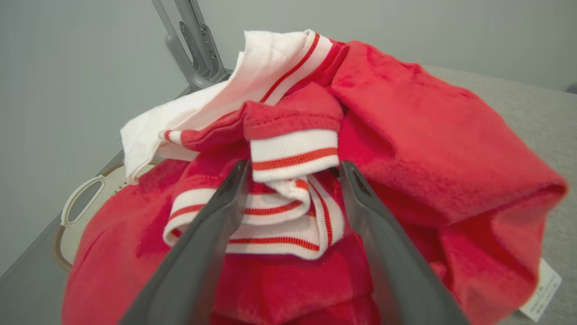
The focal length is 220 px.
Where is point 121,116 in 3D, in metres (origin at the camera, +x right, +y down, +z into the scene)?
(-0.445, -0.103, 0.574)

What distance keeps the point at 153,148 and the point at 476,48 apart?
0.606 meters

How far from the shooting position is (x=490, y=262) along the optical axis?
8.6cm

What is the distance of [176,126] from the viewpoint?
0.117 m

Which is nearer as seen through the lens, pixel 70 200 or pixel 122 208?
pixel 122 208

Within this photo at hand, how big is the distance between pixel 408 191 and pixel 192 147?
0.317 ft

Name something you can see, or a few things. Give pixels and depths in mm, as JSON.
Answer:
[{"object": "cream perforated basket", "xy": [77, 212], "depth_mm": 448}, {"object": "striped cuff", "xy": [293, 158], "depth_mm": 85}, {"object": "garment", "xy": [428, 136], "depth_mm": 92}]

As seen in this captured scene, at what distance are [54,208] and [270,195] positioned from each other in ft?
2.116

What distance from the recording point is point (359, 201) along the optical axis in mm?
78

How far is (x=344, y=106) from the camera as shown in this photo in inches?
4.72

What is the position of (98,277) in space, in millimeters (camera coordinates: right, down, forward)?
(-86, 55, 95)

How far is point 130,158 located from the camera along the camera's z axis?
0.122 metres

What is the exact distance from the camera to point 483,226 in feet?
0.277

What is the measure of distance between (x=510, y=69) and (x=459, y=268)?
1.891ft

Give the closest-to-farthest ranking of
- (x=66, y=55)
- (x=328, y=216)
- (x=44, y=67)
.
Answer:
(x=328, y=216), (x=44, y=67), (x=66, y=55)

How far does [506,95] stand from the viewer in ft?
0.674

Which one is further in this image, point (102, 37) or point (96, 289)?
point (102, 37)

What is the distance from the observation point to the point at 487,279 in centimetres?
8.3
